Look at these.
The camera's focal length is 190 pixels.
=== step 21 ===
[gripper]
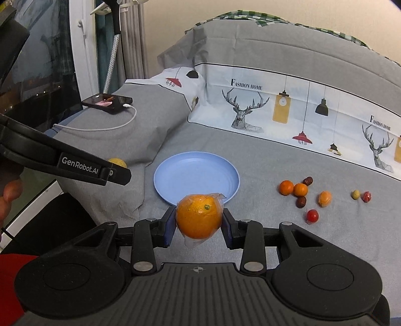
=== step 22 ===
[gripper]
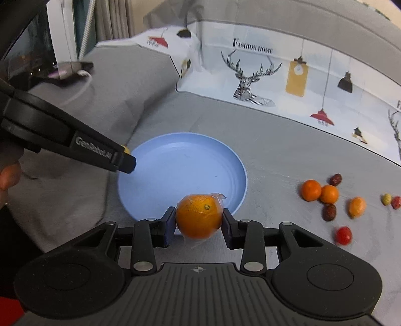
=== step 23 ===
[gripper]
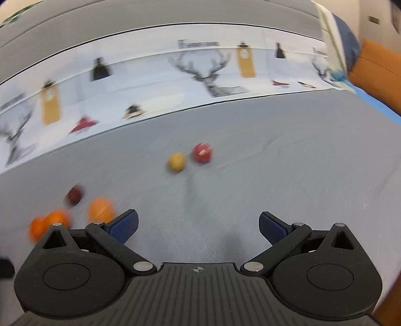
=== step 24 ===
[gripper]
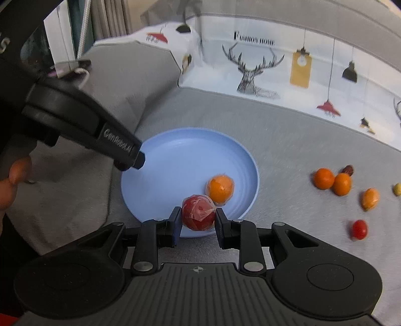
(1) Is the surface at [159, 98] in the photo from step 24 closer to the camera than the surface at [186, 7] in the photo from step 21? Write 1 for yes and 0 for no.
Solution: 1
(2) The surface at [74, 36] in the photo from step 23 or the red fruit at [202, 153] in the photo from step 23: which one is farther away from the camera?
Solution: the surface at [74, 36] in the photo from step 23
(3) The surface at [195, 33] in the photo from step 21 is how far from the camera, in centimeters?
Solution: approximately 68 cm
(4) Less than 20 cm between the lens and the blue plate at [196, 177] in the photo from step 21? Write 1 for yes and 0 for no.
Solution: 0
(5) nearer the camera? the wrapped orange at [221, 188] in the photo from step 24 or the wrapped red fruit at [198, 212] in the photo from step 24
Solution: the wrapped red fruit
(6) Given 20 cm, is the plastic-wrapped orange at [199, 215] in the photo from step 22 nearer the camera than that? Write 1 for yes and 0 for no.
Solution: 1
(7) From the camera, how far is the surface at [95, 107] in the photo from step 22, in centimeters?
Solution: approximately 26 cm
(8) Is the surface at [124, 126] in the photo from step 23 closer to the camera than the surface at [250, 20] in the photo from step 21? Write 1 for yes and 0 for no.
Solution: 1
